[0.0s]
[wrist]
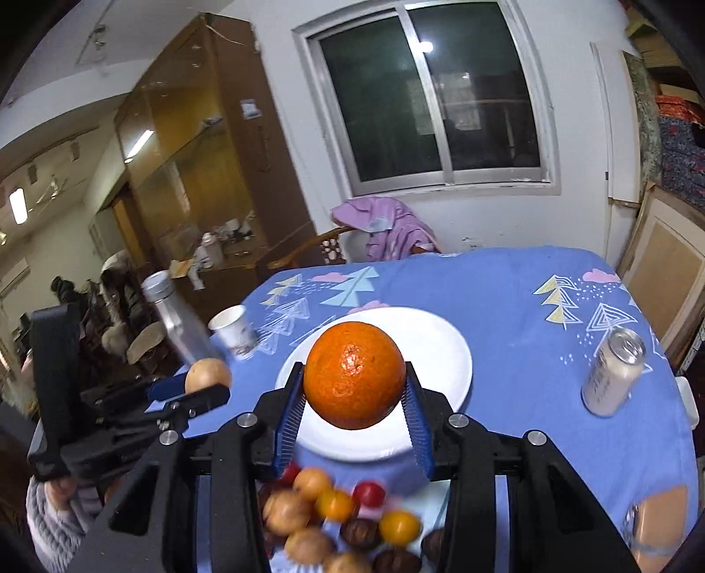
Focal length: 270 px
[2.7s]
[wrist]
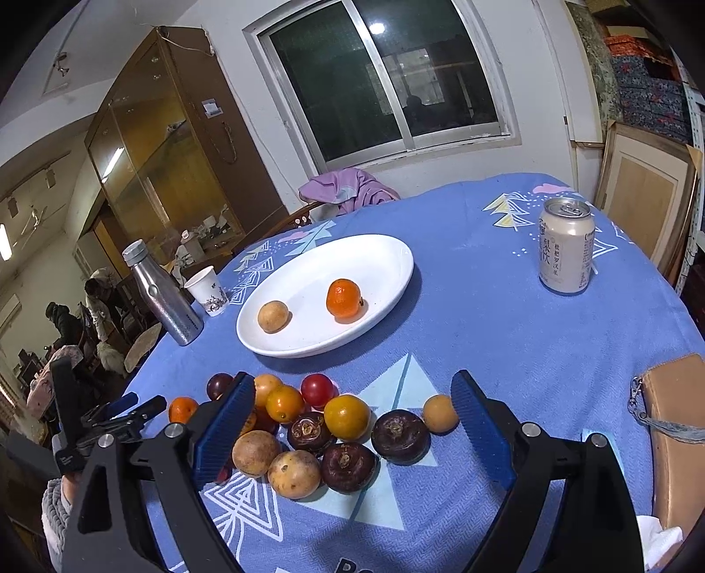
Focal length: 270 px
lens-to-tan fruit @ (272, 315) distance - 35.1 centimetres
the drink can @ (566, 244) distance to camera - 19.8 centimetres
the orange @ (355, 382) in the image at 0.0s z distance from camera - 10.1 centimetres
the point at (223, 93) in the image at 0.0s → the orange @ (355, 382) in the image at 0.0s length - 138.2 centimetres
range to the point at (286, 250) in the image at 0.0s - 134.8 centimetres
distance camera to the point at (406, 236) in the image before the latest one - 102.2 centimetres
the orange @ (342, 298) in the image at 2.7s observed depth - 30.4 centimetres
